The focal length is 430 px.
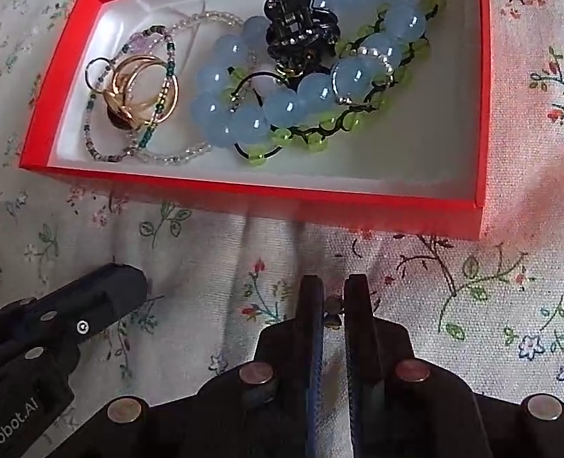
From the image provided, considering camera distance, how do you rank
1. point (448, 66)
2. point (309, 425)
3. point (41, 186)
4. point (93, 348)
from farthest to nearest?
point (41, 186) > point (93, 348) > point (448, 66) > point (309, 425)

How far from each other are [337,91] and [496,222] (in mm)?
70

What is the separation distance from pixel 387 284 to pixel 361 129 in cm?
5.4

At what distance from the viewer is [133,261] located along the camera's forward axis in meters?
0.19

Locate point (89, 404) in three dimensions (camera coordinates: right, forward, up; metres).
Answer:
(-0.099, 0.189, -0.090)

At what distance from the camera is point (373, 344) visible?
0.295ft

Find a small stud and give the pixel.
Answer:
(333,314)

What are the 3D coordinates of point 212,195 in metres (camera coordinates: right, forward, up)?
(-0.021, 0.127, 0.010)

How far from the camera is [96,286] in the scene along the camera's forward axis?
16.1cm

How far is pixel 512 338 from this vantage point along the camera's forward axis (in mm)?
121

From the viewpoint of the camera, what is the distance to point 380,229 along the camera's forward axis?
13.9 centimetres

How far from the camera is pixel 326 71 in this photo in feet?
0.40

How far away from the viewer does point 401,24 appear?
10.5 centimetres

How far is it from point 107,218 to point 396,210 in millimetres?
159

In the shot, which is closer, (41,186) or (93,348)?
(93,348)

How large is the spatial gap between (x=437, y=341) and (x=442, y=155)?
6.3 cm

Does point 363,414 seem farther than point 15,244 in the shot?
No

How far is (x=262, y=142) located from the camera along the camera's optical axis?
0.13 m
